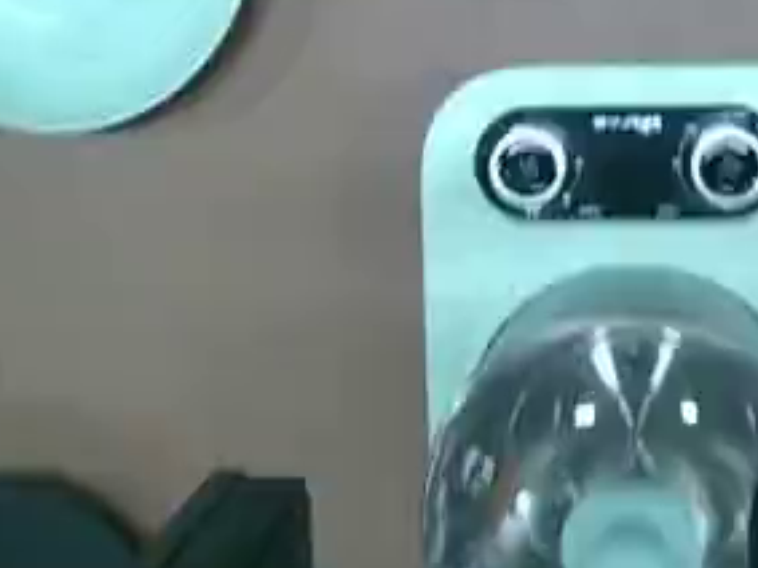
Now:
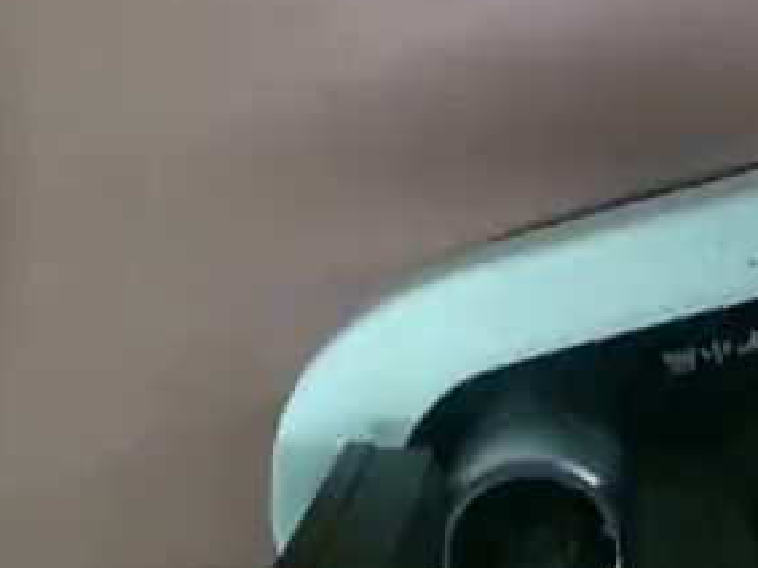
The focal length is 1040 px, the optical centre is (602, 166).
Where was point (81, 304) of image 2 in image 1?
[342, 56]
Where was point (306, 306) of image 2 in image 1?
[442, 84]
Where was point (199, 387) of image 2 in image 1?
[384, 108]
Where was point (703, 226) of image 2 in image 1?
[620, 73]
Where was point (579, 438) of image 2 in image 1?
[554, 136]
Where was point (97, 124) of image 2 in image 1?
out of view
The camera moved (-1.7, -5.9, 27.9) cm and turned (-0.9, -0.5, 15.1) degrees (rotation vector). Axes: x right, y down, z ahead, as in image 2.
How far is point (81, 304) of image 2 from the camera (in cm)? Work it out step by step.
Match in image 1: (342, 56)
Lens distortion: small
Corrected for the turn = (342, 56) rotated by (0.9, 0.5, -15.1) degrees = (329, 110)
Disparity in x = 329 - 81 = 248 px
Pixels from centre = 329 - 602 = -273 px
Depth = (focal length * move right - pixels from centre * move ahead) / disparity = (1040 * (-1.7) - (-273) * 27.9) / 248 = (-1768 - (-7616.7)) / 248 = 5848.7 / 248 = 23.6 cm
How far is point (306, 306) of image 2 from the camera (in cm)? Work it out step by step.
Match in image 1: (442, 84)
Lens distortion: small
Corrected for the turn = (442, 84) rotated by (0.9, 0.5, -15.1) degrees = (433, 111)
Disparity in y = 111 - 306 = -195 px
Pixels from centre = 111 - 166 = -55 px
Depth = (focal length * move down - pixels from centre * move ahead) / disparity = (1040 * (-5.9) - (-55) * 27.9) / (-195) = (-6136 - (-1534.5)) / (-195) = -4601.5 / (-195) = 23.6 cm
